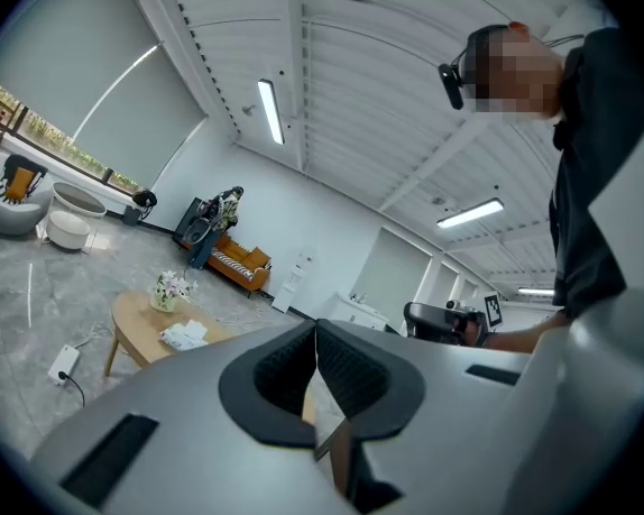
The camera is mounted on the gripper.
Q1. What's the distance to the point at (338,168) from the camera position? Roughly is fine. Tell me briefly.
A1. Depth: 3.0 m.

Q2. From where the camera stands, is the point at (357,144) or the point at (470,269) closer? Tell me briefly.
A2. That would be the point at (357,144).

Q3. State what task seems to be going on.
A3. Someone wearing a head-mounted device seems to be operating or demonstrating with gripper equipment, though the exact task isn't clear.

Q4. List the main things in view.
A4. gripper, person, wooden table, flowers, sofa, armchair, power strip, ceiling lights

Q5. Is the point near (185,336) less than 0.2 m away from where the picture was taken? Answer yes or no.
A5. No.

Q6. I want to know how far the point at (449,248) is from the camera. Roughly is fine. Tell me briefly.
A6. About 3.4 m.

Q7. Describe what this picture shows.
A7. A tilted wide-angle view past a black-tipped gripper shows a bright room with a person in dark clothes on the right, a wooden table with flowers, and seating along the far walls.

